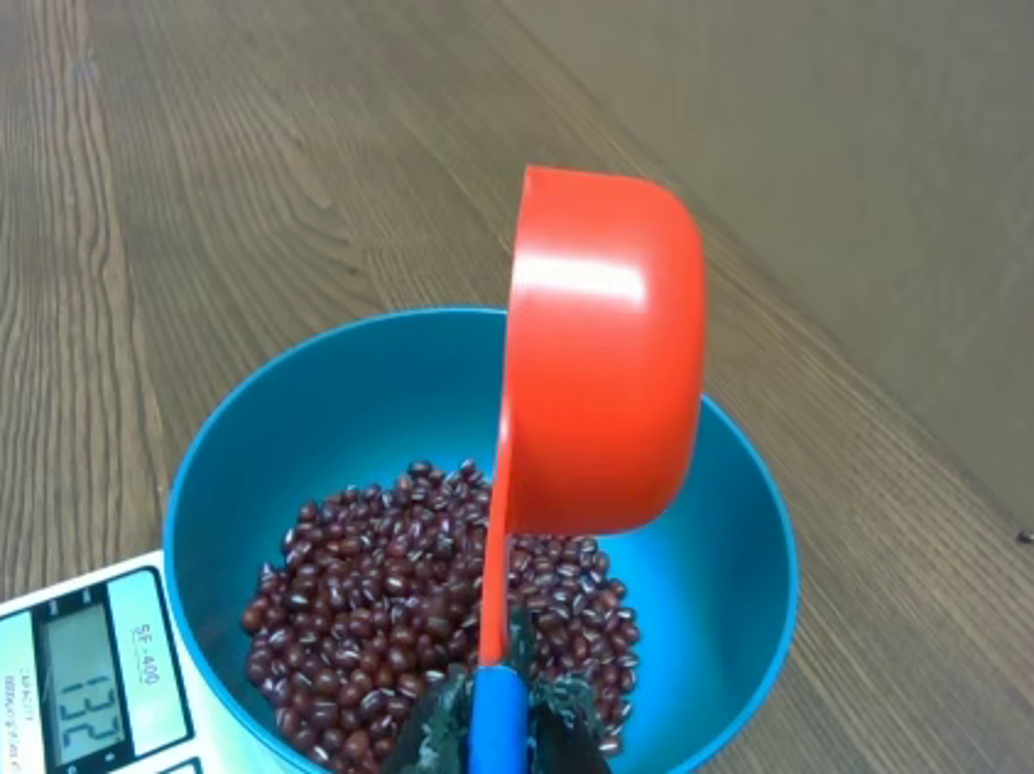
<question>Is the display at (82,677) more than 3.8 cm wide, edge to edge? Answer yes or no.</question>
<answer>no</answer>
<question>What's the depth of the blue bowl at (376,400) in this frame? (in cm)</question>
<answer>27.9 cm</answer>
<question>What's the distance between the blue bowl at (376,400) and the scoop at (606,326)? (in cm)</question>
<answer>18.0 cm</answer>
